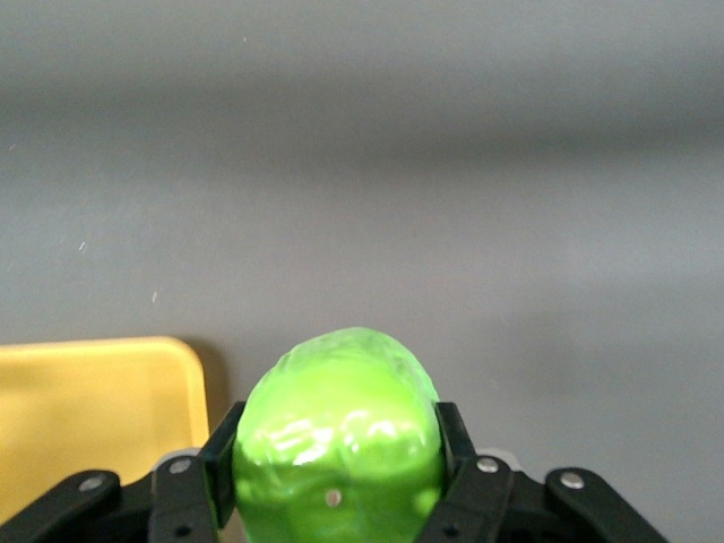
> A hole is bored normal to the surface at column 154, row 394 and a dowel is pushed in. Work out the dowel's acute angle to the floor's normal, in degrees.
1°
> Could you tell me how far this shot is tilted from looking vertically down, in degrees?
4°
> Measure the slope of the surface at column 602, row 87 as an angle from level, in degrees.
0°
